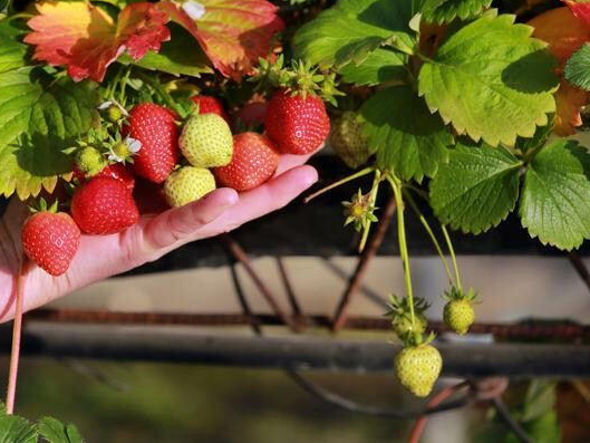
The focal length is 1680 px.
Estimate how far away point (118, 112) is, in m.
0.872
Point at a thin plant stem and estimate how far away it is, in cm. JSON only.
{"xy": [403, 242], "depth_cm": 90.5}
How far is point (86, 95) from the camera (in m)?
0.886
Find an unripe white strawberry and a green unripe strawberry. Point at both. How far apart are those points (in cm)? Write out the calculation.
Unripe white strawberry: pixel (206, 141), depth ~ 85.6 cm
Green unripe strawberry: pixel (349, 140), depth ~ 89.4 cm
Difference in the image plane ~ 7.5 cm
Depth difference = 89.4 - 85.6 = 3.8 cm
Straight-line distance = sqrt(difference in the image plane**2 + depth difference**2) = sqrt(7.5**2 + 3.8**2) = 8.4 cm
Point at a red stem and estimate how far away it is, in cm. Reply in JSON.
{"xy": [16, 340], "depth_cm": 86.1}
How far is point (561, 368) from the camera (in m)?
1.098
